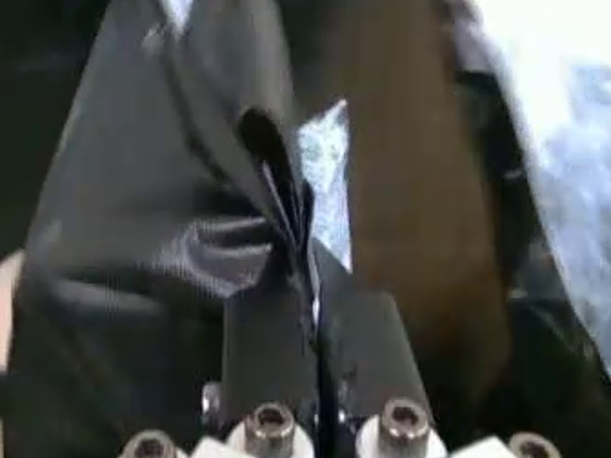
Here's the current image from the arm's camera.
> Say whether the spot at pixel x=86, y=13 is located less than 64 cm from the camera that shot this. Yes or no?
yes
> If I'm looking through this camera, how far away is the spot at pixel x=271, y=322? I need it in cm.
The camera is 11.6 cm from the spot at pixel x=271, y=322.
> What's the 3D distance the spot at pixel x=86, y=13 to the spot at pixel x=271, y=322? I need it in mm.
Around 284 mm, point to point.
